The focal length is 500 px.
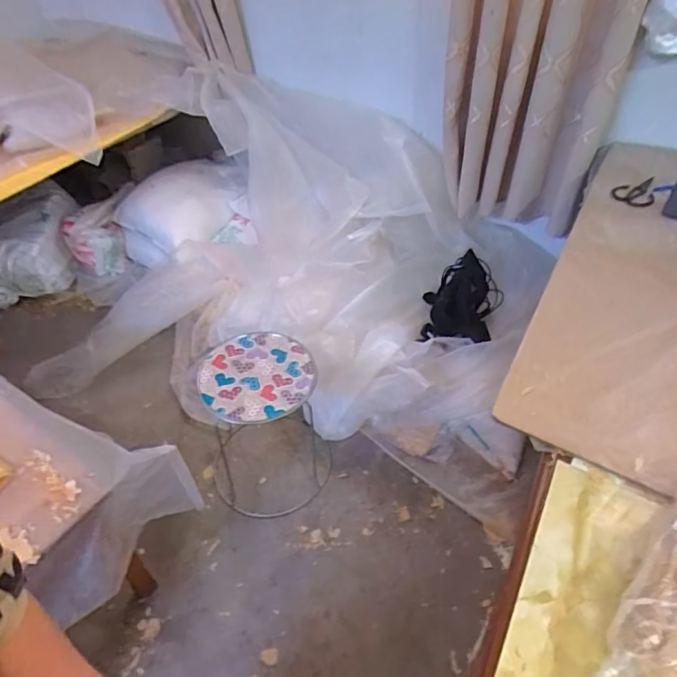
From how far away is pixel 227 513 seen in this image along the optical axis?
137.2 centimetres

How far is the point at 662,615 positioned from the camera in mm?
534

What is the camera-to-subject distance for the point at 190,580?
1.278 metres

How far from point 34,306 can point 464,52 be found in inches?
67.13

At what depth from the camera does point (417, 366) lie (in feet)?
4.928

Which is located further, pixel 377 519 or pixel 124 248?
pixel 124 248

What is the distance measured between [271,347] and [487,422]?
0.665 m

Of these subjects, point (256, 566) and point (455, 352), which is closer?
point (256, 566)

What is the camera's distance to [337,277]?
1.614 meters

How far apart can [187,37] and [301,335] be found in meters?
1.201

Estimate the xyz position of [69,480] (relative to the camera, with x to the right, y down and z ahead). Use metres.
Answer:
(-0.486, 0.259, 0.936)

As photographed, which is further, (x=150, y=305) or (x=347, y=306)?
(x=150, y=305)

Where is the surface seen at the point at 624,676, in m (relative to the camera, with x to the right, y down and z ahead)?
(0.294, 0.348, 0.511)

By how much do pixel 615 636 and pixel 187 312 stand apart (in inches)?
60.20

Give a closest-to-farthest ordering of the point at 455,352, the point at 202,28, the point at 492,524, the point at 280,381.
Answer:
the point at 280,381 < the point at 492,524 < the point at 455,352 < the point at 202,28

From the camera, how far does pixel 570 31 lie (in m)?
1.232

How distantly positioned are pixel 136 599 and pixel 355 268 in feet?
3.517

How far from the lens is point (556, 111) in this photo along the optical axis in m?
1.395

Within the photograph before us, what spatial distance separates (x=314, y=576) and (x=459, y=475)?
48.5cm

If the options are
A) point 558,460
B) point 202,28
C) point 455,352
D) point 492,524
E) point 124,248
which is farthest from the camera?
point 202,28

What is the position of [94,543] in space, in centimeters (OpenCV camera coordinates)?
(-45.0, 37.9, 95.1)

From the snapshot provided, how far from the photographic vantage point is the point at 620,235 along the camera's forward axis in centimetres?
110.4

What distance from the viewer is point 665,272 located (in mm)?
1015
